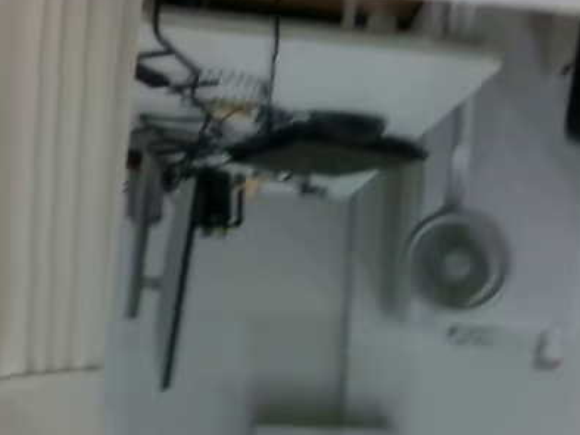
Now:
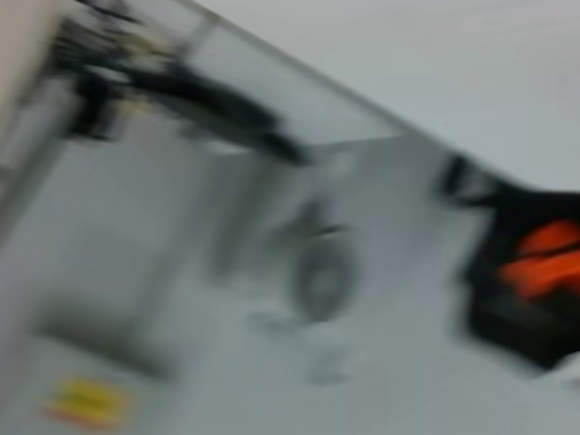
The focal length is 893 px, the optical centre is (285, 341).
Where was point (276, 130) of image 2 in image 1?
[385, 132]
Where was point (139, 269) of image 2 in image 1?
[316, 338]
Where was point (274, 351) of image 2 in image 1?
[475, 368]
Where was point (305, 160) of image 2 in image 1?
[430, 154]
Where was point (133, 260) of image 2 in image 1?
[308, 332]
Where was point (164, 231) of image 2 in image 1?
[326, 294]
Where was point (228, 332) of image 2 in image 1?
[423, 366]
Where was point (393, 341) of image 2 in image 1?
out of view
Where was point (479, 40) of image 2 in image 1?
out of view
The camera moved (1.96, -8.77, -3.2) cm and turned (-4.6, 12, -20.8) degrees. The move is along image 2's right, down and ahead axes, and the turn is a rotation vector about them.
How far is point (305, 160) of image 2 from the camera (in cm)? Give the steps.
In image 1: (430, 154)
Lens distortion: small
Without the rotation = (430, 154) rotated by (4.6, -12, 20.8) degrees = (316, 114)
Shift in y = 114 - 160 = -46 px
Pixels from centre = 114 - 341 = -227 px
Depth = (focal length * move down - pixels from centre * move ahead) / shift = (893 * (-8.77) - (-227) * (-3.2)) / (-46) = (-7831.61 - 726.4) / (-46) = -8558.01 / (-46) = 186.0 cm
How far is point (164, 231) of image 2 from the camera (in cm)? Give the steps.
In image 1: (326, 294)
Lens distortion: small
Without the rotation = (326, 294) rotated by (4.6, -12, 20.8) degrees = (169, 206)
Shift in y = 206 - 231 = -25 px
Pixels from centre = 206 - 341 = -135 px
Depth = (focal length * move down - pixels from centre * move ahead) / shift = (893 * (-8.77) - (-135) * (-3.2)) / (-25) = (-7831.61 - 432) / (-25) = -8263.61 / (-25) = 330.5 cm
